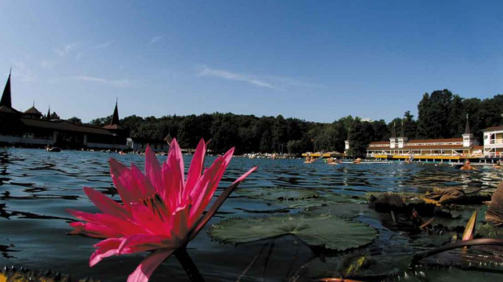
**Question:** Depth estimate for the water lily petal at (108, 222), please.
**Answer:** 13.7 inches

